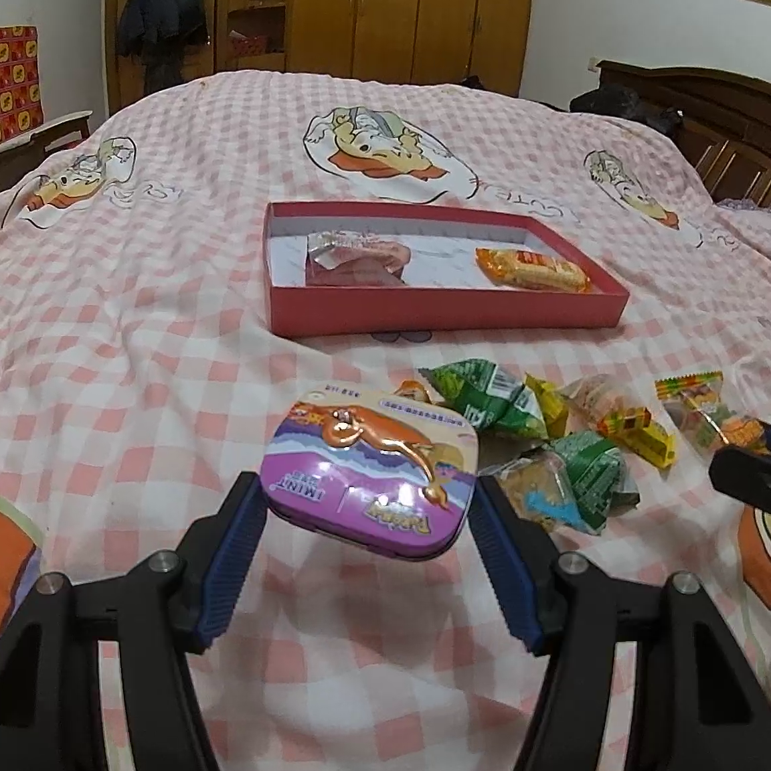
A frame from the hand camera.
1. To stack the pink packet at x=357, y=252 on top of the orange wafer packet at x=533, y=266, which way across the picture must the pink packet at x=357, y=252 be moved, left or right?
Right.
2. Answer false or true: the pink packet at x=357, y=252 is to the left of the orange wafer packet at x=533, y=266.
True.
